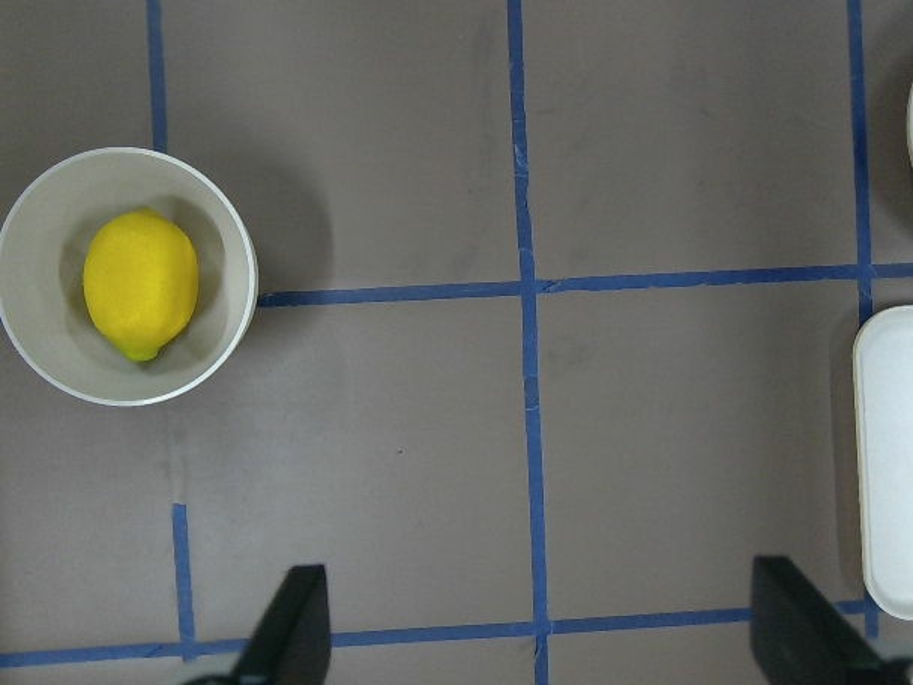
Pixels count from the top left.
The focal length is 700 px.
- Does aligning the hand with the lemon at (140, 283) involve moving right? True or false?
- False
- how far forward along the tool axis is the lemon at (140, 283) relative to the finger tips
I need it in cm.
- Around 26.2 centimeters
